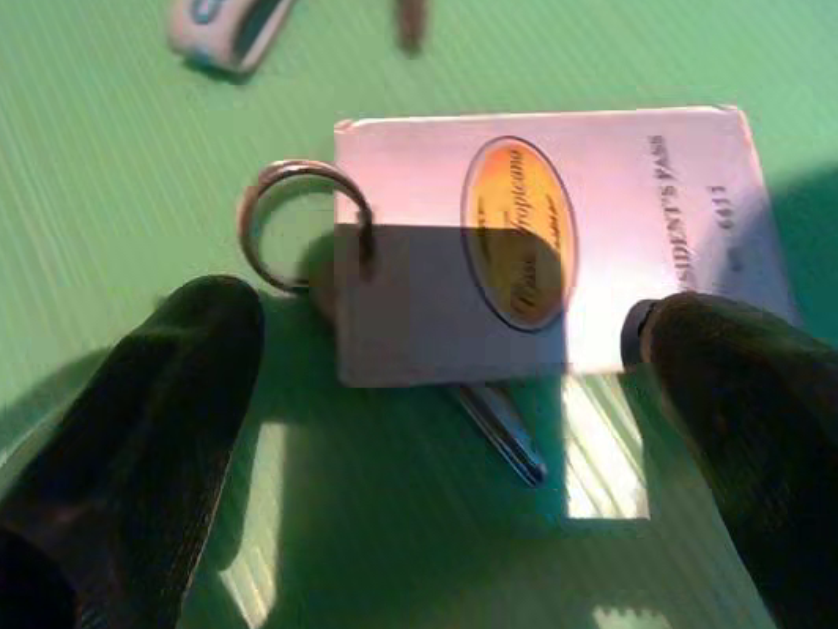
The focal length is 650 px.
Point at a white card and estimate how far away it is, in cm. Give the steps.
Pixel: (552, 253)
Edge pixels: (336, 255), (775, 238)
Apparent span = √((775 - 336)² + (255 - 238)²) = 439 px
True span ≈ 7.7 cm
Distance = focal length · true span / apparent span = 650 · 7.7 / 439 = 11.4 cm
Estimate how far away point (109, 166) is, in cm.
12.5
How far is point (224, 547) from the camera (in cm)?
10.5
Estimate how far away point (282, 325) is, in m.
0.114
